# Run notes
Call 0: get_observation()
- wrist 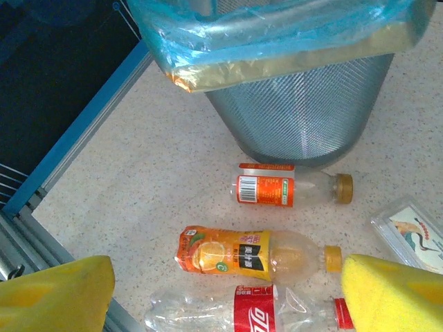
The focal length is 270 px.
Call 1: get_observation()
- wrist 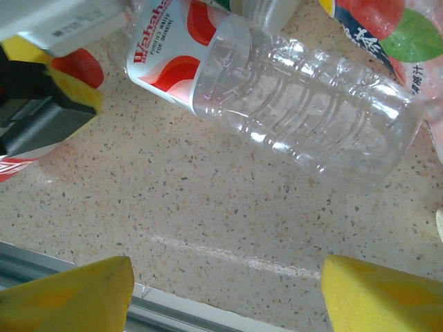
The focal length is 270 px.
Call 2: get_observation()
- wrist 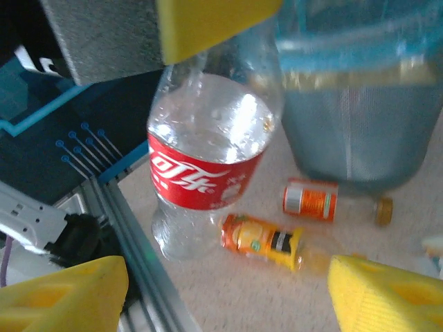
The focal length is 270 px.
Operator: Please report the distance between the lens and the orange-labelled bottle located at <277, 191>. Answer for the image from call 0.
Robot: About 34.9 cm
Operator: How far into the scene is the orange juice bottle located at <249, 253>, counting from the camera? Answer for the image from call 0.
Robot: About 32.2 cm
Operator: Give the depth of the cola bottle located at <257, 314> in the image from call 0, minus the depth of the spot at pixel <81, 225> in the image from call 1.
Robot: 4.7 cm
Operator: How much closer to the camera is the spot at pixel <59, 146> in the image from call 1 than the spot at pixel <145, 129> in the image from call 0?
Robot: 29.6 cm
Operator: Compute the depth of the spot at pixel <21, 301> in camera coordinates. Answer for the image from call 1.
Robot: About 6.3 cm
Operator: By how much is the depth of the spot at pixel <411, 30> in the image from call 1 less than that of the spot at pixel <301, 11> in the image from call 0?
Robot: 3.6 cm
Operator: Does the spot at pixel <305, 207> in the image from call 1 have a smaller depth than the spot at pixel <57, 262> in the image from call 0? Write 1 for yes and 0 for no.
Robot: 1
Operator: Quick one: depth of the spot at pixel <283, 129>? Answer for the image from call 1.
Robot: About 13.7 cm
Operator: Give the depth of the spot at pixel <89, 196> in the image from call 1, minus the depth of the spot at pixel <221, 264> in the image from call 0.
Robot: -9.2 cm
